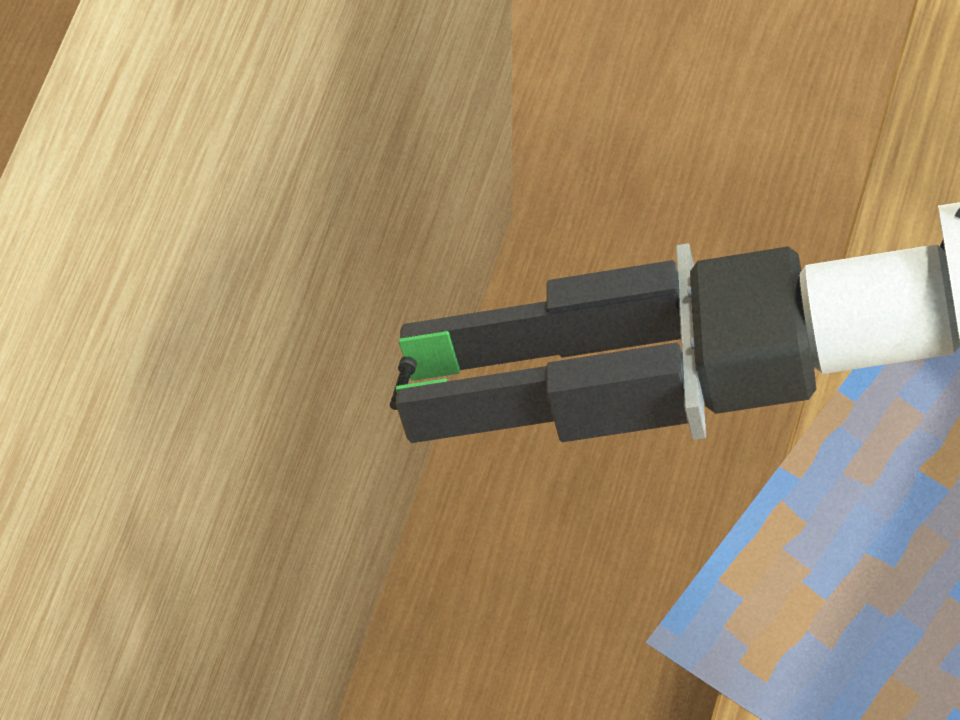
Quick sanity check: the bolt at x=406, y=371 more than 3 feet out from the camera? Return a boolean.
True
In this picture, how far from the camera is the spot at x=766, y=634?
5.0 feet.
Compared with the spot at x=870, y=130, is the spot at x=373, y=438 farther from the camera? Return a boolean.
False
Estimate the distance that separates the bolt at x=406, y=371 and the spot at x=373, y=438.
2.5 feet.
The spot at x=730, y=319 and the spot at x=423, y=311: distance?
2.9 feet.
Estimate depth: the spot at x=730, y=319.
3.9 feet.
Give me the direct distance from the spot at x=584, y=290 to the spot at x=699, y=308.
0.2 feet.
